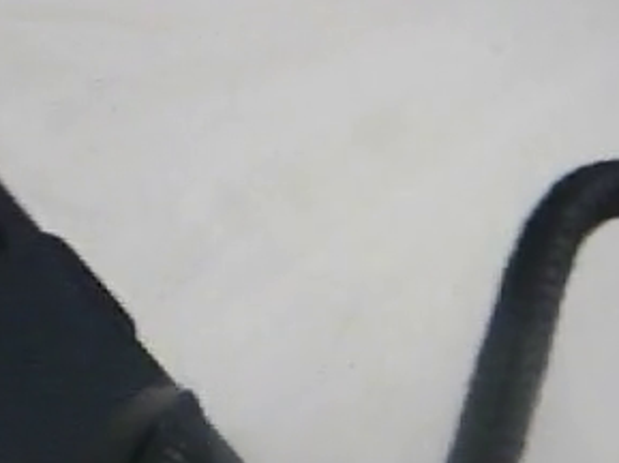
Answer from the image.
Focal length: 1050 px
> I'd like the distance from the camera to the spot at pixel (x=352, y=324).
The depth is 377 mm.
> Which sits closer to the camera, the spot at pixel (x=461, y=176) or the spot at pixel (x=255, y=258), in this frame?
Going with the spot at pixel (x=255, y=258).
> Estimate depth: the spot at pixel (x=322, y=376).
Roughly 351 mm from the viewpoint.
